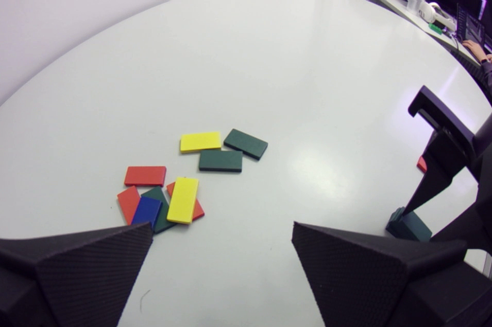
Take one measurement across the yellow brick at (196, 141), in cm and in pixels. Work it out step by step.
Actual size ≈ 4.2 cm
Edge pixels: (180, 144), (220, 139)
Apparent size = √((220 − 180)² + (144 − 139)²) = 40 px
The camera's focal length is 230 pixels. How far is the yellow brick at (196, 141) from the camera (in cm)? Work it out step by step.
Depth = focal length × actual size ÷ apparent size = 230 × 4.2 ÷ 40 = 24.1 cm
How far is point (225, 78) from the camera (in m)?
0.31
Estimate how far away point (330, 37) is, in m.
0.38
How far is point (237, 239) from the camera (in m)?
0.19
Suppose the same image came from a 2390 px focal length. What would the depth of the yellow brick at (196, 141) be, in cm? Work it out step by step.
Depth = focal length × actual size ÷ apparent size = 2390 × 4.2 ÷ 40 = 250.9 cm
